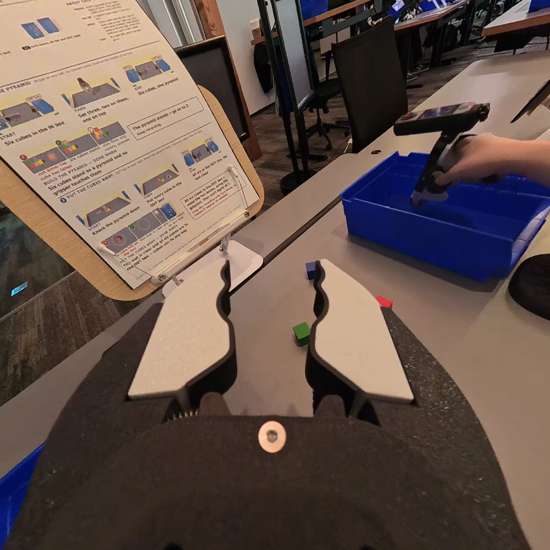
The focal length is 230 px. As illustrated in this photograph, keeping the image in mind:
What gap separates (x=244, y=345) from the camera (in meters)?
0.411

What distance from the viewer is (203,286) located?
10.1cm

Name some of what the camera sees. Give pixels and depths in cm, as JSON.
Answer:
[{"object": "bench", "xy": [446, 342], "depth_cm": 33.2}]

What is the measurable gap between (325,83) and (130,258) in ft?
10.241

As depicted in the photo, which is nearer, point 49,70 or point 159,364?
point 159,364

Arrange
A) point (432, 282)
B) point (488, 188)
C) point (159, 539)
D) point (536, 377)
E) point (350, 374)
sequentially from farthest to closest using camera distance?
1. point (488, 188)
2. point (432, 282)
3. point (536, 377)
4. point (350, 374)
5. point (159, 539)

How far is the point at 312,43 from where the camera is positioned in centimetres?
466.6

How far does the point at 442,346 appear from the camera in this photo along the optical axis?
33.0 cm

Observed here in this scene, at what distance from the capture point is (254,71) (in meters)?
4.430

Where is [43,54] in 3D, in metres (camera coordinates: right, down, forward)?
(-0.297, -0.282, 0.295)

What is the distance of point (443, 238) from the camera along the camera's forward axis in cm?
37.2

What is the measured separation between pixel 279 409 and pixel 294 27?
3.697 ft

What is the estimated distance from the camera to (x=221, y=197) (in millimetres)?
424

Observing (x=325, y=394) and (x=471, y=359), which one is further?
(x=471, y=359)

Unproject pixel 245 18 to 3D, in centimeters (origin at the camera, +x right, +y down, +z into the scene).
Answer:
(-50.3, -443.6, 399.0)

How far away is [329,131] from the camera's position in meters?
3.051

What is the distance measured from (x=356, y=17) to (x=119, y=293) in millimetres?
2947

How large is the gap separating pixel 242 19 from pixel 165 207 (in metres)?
5.575
